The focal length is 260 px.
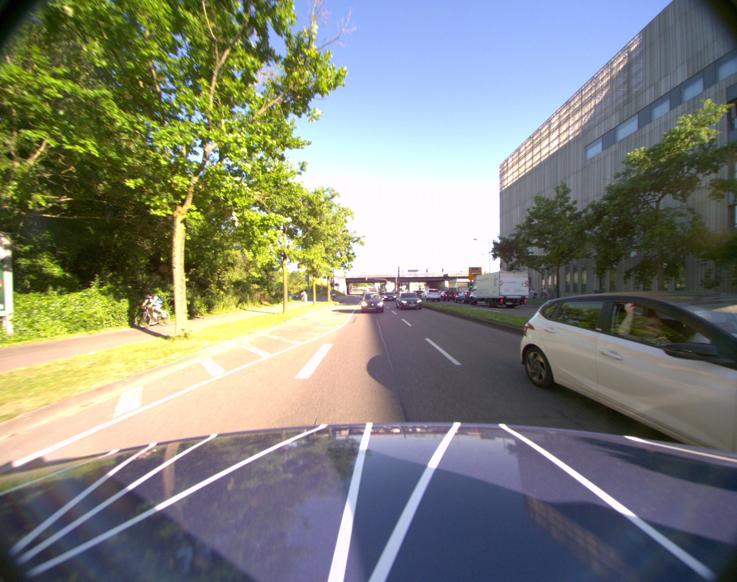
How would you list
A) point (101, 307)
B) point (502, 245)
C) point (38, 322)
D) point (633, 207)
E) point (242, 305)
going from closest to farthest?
point (38, 322)
point (101, 307)
point (633, 207)
point (242, 305)
point (502, 245)

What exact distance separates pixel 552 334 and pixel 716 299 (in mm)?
29368

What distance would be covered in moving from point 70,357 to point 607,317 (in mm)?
11580

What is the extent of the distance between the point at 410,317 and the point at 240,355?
1066cm

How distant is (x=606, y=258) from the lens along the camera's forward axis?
2045cm

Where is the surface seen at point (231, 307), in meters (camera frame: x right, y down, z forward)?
(-10.98, 1.04, 20.47)

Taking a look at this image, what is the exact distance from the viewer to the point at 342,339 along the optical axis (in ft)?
30.1

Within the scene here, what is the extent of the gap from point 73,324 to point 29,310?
1265mm

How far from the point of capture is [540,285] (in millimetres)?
40914

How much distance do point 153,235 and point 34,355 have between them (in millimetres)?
8406

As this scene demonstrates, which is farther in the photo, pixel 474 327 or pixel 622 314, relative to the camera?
pixel 474 327

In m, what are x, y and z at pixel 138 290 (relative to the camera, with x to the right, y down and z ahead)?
(-11.76, -0.17, 13.15)

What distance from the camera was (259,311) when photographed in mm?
20845

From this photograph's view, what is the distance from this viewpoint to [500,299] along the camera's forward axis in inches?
838

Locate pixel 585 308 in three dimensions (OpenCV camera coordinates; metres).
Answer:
(3.07, 0.21, 3.70)

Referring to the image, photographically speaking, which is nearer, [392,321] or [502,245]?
[392,321]

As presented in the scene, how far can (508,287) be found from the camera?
65.3 ft

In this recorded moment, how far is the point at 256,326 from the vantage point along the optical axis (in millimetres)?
12145

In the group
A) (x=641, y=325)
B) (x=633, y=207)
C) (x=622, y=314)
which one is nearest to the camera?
(x=622, y=314)

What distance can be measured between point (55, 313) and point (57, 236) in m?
4.25

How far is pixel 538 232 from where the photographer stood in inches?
1086

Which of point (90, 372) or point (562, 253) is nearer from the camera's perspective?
point (90, 372)

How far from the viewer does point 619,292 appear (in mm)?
28001
